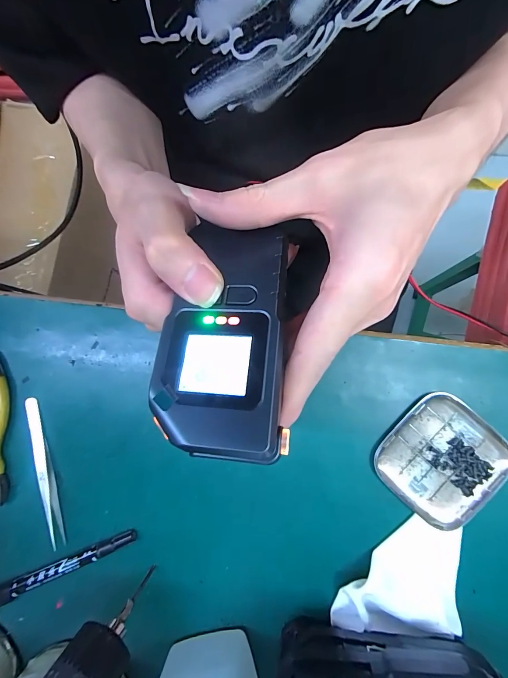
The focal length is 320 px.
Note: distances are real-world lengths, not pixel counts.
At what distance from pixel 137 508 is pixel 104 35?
353 millimetres

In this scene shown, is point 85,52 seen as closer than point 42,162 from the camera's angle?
Yes

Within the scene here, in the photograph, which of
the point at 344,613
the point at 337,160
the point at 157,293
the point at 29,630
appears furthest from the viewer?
the point at 29,630

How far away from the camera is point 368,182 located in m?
0.135

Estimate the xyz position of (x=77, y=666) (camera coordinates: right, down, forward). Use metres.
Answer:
(-0.089, 0.165, 0.159)

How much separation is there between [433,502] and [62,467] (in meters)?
0.262

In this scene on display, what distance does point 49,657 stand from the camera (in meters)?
0.211

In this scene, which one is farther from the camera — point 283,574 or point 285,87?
point 285,87

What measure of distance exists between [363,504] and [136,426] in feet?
0.556

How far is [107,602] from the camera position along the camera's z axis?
0.728ft

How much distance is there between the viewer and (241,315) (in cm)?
14.5

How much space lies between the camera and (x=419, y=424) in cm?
21.3

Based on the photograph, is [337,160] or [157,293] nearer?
[337,160]

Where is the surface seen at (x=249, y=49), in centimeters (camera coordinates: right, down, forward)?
(-0.3, -19.8, 21.6)

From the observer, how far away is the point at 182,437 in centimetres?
12.9

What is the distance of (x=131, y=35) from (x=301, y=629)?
440 mm

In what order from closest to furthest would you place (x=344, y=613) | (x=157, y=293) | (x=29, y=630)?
(x=157, y=293)
(x=344, y=613)
(x=29, y=630)

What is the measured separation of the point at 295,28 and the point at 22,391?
12.33 inches

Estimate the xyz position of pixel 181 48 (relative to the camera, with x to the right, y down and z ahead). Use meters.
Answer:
(-0.056, -0.226, 0.245)

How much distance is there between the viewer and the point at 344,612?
0.204 m

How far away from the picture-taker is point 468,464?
0.678 ft

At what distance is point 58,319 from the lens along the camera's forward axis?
0.249 meters

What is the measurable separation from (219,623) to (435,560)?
0.488 ft
